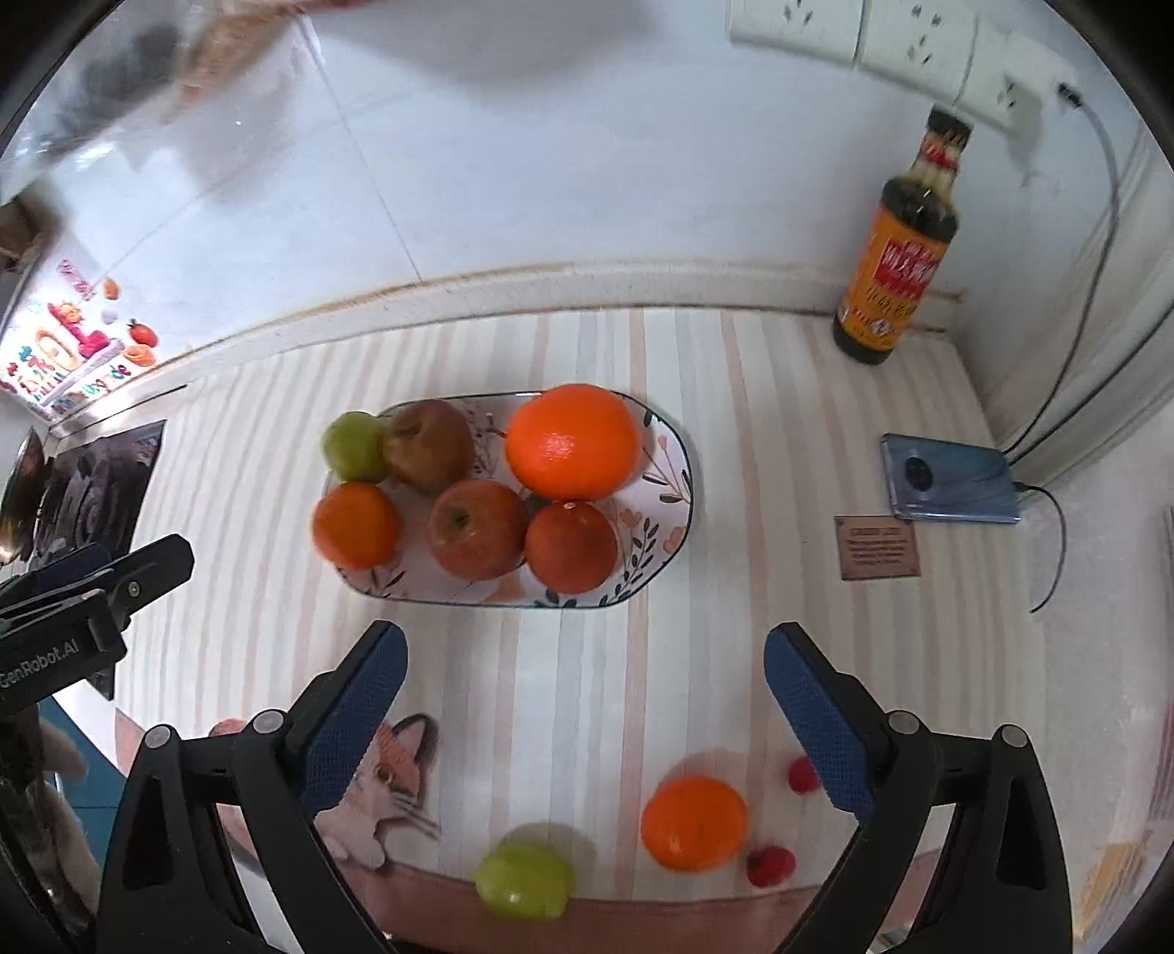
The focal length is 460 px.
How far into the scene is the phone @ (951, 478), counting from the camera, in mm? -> Roughly 288 millimeters.
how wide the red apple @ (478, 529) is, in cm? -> Around 5.8 centimeters across.
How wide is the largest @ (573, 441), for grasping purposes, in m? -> roughly 0.084 meters
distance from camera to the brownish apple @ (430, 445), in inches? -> Roughly 11.2 inches from the viewpoint.
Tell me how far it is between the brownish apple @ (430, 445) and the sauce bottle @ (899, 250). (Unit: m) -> Roughly 0.359 meters.
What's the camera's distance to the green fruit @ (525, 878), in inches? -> Looks like 7.5 inches.
